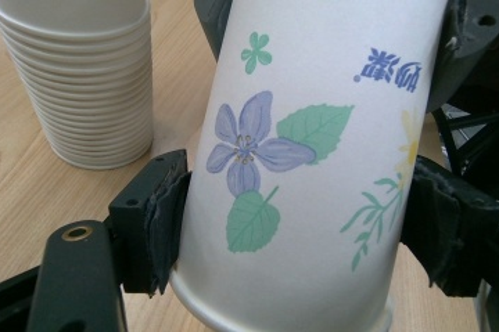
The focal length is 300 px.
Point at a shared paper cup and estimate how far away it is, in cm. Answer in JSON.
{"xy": [309, 166], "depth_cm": 6.4}
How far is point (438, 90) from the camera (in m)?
0.069
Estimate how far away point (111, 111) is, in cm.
17.5
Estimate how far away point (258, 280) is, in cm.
6.9
